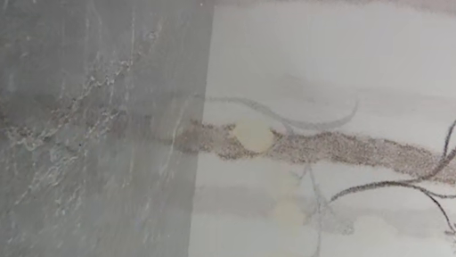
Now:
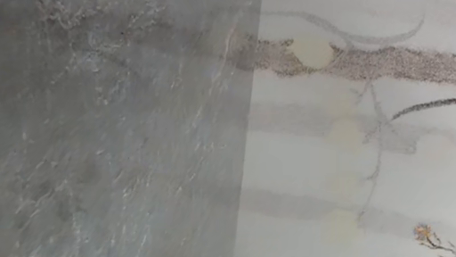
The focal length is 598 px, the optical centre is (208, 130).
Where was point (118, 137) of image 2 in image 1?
[73, 243]
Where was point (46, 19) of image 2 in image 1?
[14, 145]
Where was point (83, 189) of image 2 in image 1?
out of view
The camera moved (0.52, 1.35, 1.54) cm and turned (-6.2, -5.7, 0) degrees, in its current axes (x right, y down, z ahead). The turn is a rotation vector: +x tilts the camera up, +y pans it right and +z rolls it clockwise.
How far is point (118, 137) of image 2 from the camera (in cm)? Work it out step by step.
Same point in image 1: (73, 243)
Lens distortion: small, but non-square pixels can throw off triangulation
Depth by eye ≈ 23.7 cm
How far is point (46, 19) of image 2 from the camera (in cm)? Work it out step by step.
Same point in image 1: (14, 145)
Lens distortion: small, but non-square pixels can throw off triangulation
Depth by eye ≈ 16.7 cm
